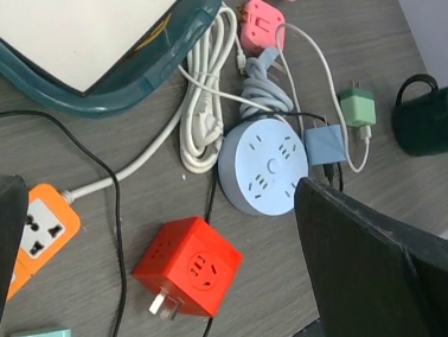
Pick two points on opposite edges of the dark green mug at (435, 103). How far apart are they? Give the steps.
Actual size ~ 10.5 cm
Edges: (430, 75), (444, 152)
Size in pixels = sqrt((444 - 430)**2 + (152 - 75)**2) = 78 px
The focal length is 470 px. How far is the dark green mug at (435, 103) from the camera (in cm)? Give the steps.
Depth = focal length * actual size / size in pixels = 470 * 10.5 / 78 = 63.3 cm
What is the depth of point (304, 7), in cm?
63.3
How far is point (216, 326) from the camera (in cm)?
43.6
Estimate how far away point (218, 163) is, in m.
0.48
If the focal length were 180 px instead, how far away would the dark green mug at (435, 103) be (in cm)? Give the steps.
Depth = focal length * actual size / size in pixels = 180 * 10.5 / 78 = 24.2 cm
